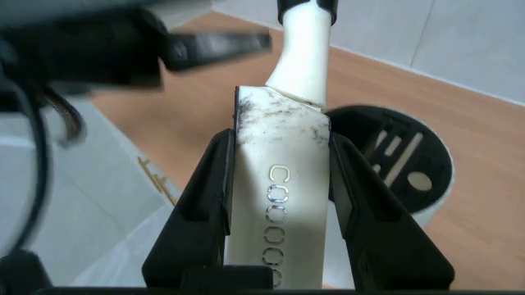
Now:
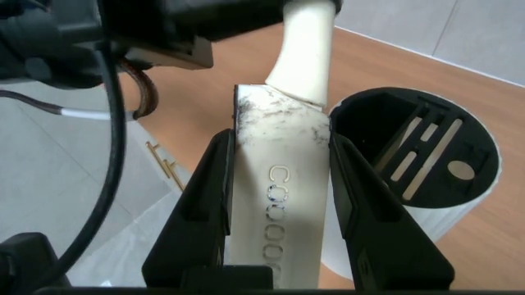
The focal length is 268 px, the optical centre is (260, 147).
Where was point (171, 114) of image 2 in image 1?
[160, 130]
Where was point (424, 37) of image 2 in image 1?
[401, 51]
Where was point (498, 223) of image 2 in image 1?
[470, 227]
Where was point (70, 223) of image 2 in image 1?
[62, 240]
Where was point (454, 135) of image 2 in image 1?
[415, 148]
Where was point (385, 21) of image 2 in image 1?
[364, 36]
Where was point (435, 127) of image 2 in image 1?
[399, 140]
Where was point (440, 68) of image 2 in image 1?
[417, 79]
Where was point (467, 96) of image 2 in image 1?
[442, 106]
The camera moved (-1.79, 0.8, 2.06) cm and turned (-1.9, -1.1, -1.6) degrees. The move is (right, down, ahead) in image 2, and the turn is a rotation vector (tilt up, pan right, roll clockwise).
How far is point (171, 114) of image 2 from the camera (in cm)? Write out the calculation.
Same point in image 1: (160, 130)
Lens distortion: small
Corrected for the turn = (160, 130) rotated by (1.9, 1.1, 1.6) degrees = (166, 118)
Shift in x = 166 - 171 = -5 px, too small to triangulate
Estimated depth ≈ 63.2 cm
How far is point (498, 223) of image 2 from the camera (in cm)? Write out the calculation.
Same point in image 1: (470, 227)
Lens distortion: small
Corrected for the turn = (470, 227) rotated by (1.9, 1.1, 1.6) degrees = (474, 224)
Shift in x = 474 - 498 = -24 px
Pixels from centre = 474 - 260 = 214 px
Depth = (focal length · move right - pixels from centre · move ahead) / shift = (268 · (-1.79) - 214 · 2.06) / (-24) = (-479.72 - 440.84) / (-24) = -920.56 / (-24) = 38.4 cm
